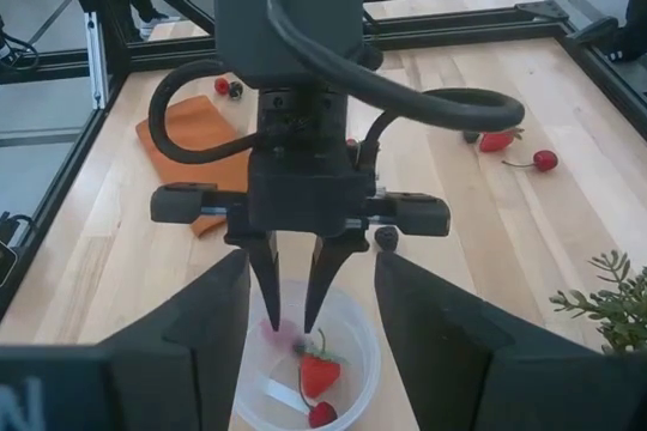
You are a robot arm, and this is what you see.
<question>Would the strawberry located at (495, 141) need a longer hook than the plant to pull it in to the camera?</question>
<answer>yes</answer>
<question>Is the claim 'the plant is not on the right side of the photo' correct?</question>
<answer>no</answer>
